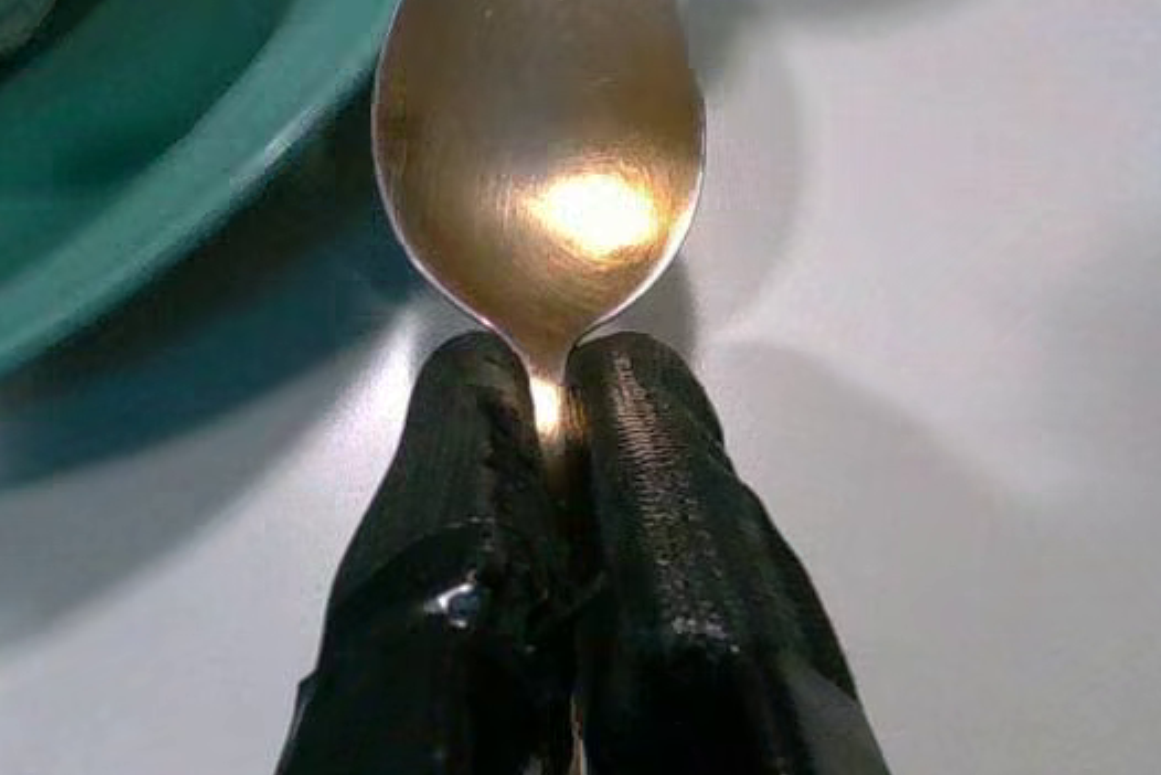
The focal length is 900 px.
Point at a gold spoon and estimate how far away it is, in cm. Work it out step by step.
Location: (539, 93)
Edges: (375, 69), (686, 233)
Span in pixels = √((686 - 375)² + (233 - 69)²) = 352 px
True span ≈ 4.4 cm
Depth = focal length × true span / span in pixels = 900 × 4.4 / 352 = 11.3 cm
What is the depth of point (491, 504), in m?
0.067
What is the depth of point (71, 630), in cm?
10.9
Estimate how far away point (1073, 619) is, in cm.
10.2
